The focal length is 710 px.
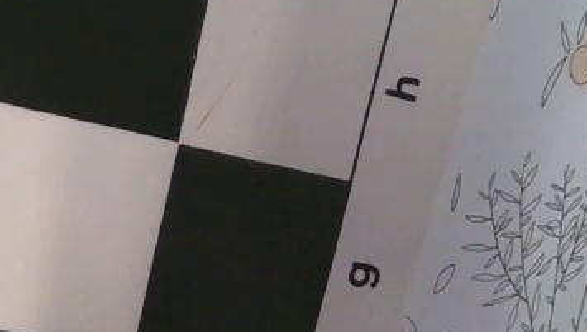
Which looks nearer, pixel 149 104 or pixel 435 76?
pixel 149 104

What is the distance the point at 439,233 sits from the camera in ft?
0.522

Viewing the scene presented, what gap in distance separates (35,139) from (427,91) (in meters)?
0.079

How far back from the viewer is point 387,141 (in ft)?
0.482

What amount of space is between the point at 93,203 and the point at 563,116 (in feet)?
0.359

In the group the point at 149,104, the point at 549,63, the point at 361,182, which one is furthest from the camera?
the point at 549,63

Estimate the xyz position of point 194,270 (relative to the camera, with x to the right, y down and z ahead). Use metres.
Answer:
(-0.018, 0.019, 0.128)

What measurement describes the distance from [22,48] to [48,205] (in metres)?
0.026

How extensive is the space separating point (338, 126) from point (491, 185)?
44 mm

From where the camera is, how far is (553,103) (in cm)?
17.1

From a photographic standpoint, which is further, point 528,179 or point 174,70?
point 528,179

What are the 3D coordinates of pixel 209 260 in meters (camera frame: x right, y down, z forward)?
(-0.016, 0.017, 0.130)

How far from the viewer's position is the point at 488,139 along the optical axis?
163 millimetres

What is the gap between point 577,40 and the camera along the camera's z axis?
17.2 centimetres

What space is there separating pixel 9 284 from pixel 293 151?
0.188 ft

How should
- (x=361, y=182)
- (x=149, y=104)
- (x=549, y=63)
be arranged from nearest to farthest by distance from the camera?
1. (x=149, y=104)
2. (x=361, y=182)
3. (x=549, y=63)

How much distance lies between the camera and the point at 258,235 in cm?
13.5

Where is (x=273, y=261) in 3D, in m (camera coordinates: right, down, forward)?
(-0.004, 0.018, 0.137)

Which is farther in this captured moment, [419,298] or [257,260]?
[419,298]

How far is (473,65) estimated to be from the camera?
0.516 feet

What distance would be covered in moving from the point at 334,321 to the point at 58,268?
59mm

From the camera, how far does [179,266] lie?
12.7cm

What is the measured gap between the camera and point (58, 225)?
114mm
